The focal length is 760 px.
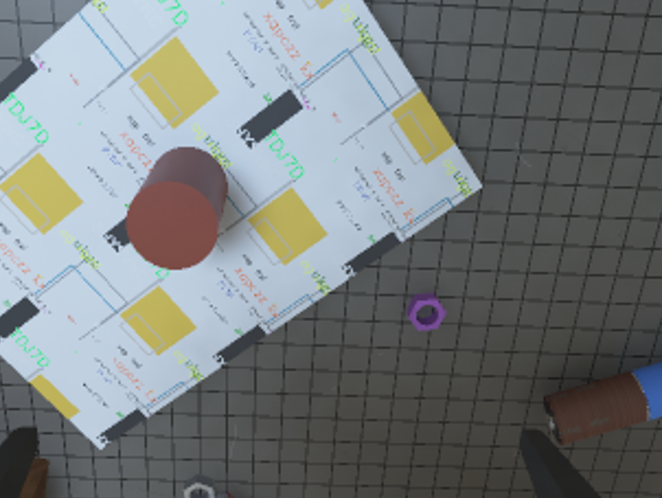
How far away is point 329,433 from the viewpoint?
320mm

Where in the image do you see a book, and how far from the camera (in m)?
(139, 86), 0.256 m

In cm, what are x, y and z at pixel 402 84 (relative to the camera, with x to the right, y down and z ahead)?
(2.3, -5.3, 26.1)

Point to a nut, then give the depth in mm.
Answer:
(428, 321), 300 mm

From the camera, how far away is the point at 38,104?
0.838 feet

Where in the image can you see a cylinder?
(178, 209)

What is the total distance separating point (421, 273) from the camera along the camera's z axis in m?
0.30

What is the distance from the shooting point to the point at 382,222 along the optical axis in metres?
0.28

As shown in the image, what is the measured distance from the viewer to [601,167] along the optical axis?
287mm

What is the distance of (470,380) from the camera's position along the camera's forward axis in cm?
31.5

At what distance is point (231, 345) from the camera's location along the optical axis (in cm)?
29.0

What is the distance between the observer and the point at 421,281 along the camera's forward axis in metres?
0.30
